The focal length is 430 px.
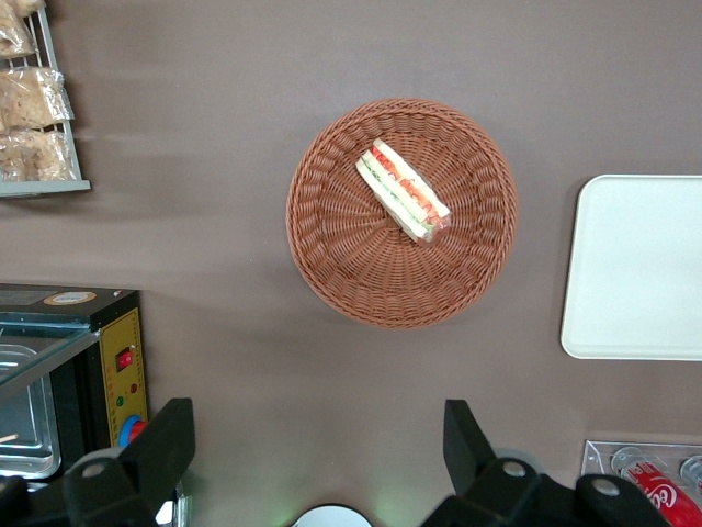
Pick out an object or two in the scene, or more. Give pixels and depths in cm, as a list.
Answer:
- cream tray [643,270]: 59.9 cm
- sandwich [403,190]: 49.1 cm
- reddish-brown wicker basket [329,240]: 59.5 cm
- black oven-like appliance [65,385]: 52.4 cm

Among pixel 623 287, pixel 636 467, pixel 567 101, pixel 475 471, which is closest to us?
pixel 475 471

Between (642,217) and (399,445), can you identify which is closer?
(642,217)

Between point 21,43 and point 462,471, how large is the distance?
0.694 meters

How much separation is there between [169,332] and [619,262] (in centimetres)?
66.7

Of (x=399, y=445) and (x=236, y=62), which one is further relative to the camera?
(x=399, y=445)

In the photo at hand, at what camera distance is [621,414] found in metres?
0.653

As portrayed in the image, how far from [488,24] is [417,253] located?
30.5cm

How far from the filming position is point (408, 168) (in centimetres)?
50.3

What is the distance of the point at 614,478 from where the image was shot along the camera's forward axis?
0.322 ft

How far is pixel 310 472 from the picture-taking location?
69.6 centimetres

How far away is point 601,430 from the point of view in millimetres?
660

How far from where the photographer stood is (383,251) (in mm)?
595

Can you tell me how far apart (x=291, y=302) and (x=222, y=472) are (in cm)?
32.2

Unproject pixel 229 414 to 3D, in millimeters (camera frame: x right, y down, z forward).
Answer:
(-198, 231, 676)

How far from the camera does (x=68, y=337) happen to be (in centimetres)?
50.1

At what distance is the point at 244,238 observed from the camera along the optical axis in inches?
24.02

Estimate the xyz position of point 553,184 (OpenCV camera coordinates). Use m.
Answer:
(0.272, -0.115, 0.578)
